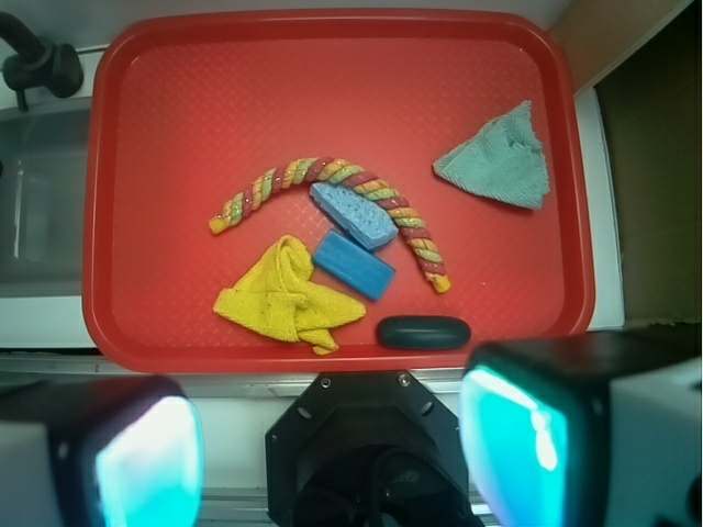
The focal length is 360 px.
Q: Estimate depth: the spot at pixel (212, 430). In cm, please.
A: 30.1 centimetres
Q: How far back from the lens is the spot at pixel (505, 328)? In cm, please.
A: 30.4 centimetres
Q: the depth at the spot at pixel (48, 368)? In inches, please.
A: 12.0 inches
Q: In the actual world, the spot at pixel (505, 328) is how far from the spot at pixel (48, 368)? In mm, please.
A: 402 millimetres
